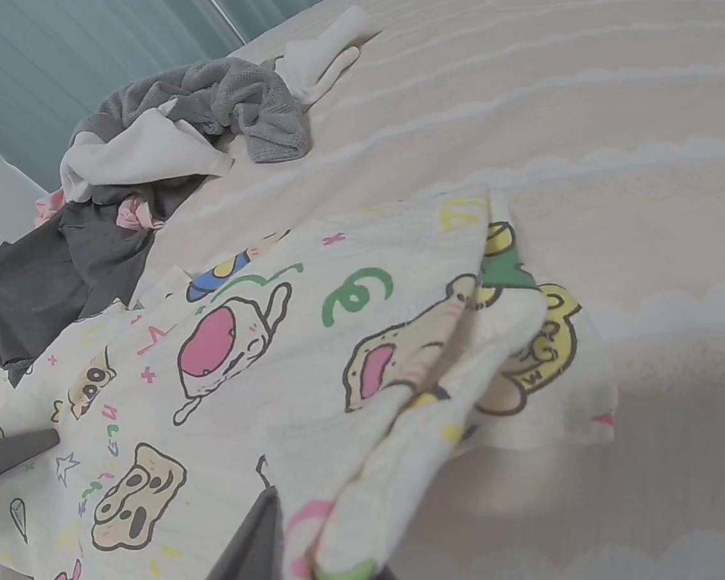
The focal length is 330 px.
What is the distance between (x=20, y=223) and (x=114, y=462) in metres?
2.399

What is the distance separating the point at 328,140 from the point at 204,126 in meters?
0.189

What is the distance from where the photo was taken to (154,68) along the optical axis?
1.105 metres

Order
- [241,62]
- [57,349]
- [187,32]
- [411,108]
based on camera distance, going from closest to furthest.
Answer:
[57,349] < [411,108] < [241,62] < [187,32]

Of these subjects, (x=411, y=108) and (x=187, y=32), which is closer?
(x=411, y=108)

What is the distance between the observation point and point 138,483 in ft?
0.282

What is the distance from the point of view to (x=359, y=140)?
0.743ft

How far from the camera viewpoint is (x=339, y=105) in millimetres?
278

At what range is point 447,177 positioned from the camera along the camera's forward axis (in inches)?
6.70

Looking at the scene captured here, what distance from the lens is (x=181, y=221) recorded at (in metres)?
0.288

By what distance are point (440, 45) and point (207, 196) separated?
264mm

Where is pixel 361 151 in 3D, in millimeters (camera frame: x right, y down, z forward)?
(2, -93, 218)

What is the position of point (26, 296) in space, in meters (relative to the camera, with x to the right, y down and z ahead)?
(-0.320, 0.000, 0.216)

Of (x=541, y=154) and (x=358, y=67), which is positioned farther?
(x=358, y=67)

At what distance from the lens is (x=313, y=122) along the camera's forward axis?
278 millimetres

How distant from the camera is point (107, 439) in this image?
0.101m

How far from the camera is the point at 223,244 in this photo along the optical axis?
0.228 m

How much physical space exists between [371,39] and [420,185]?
316mm

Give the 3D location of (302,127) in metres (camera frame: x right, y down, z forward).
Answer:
(-0.045, -0.134, 0.256)

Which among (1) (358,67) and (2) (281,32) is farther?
(2) (281,32)

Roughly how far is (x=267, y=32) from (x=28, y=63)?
4.317 ft

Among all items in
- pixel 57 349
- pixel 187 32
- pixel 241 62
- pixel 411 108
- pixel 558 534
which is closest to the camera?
pixel 558 534

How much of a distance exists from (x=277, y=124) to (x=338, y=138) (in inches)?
2.34
